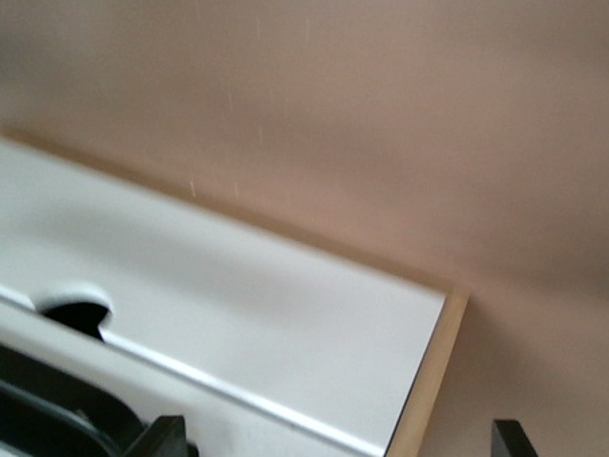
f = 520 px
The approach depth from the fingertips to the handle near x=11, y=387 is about 34mm.
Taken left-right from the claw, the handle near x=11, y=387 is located 128mm to the left.
